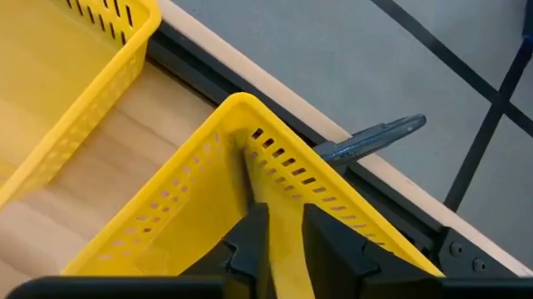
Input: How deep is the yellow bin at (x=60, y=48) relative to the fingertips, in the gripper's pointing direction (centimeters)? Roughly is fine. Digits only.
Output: 8
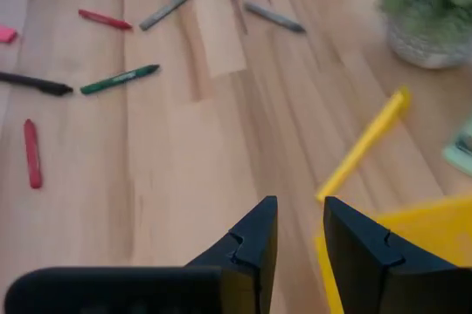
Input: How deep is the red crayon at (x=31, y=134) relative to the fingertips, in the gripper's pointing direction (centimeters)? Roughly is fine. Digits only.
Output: 19
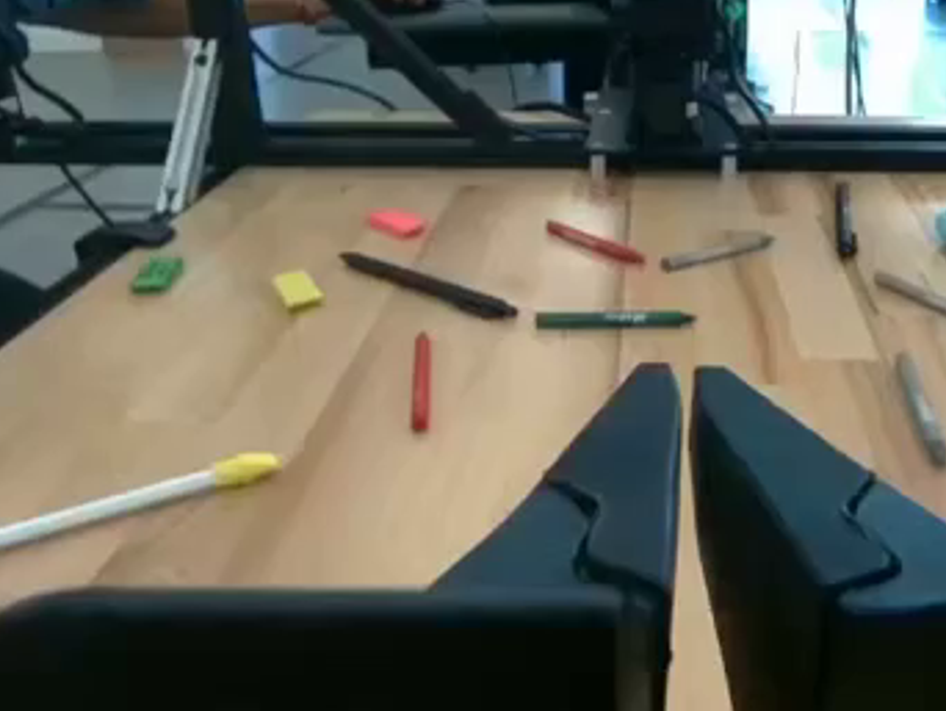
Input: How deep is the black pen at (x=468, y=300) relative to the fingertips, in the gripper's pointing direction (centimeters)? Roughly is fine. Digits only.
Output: 37
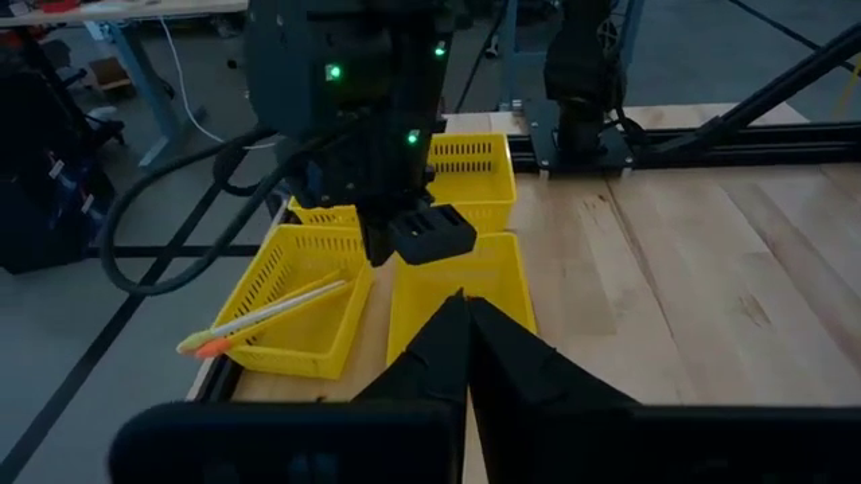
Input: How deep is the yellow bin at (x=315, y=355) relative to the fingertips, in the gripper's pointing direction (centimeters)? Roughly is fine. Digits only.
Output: 19
